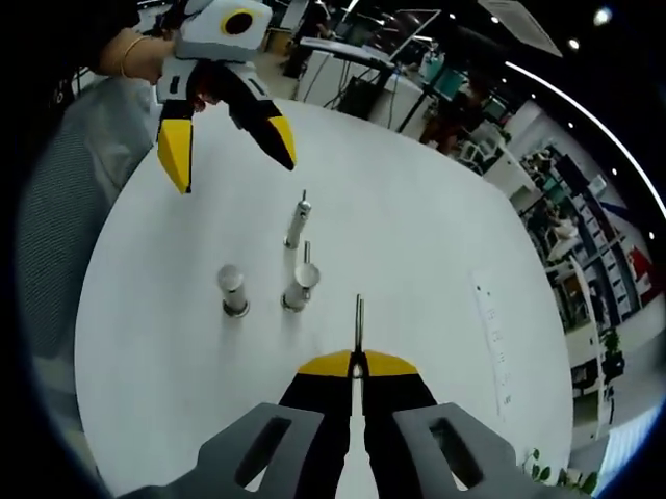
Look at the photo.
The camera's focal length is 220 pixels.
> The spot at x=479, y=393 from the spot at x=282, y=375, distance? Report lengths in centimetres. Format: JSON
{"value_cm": 28.0}
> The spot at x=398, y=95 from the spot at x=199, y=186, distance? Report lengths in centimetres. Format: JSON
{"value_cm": 193.5}
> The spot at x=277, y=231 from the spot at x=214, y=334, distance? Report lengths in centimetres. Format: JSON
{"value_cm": 13.5}
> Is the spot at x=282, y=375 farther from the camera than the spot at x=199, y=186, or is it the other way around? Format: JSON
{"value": "spot at x=199, y=186"}
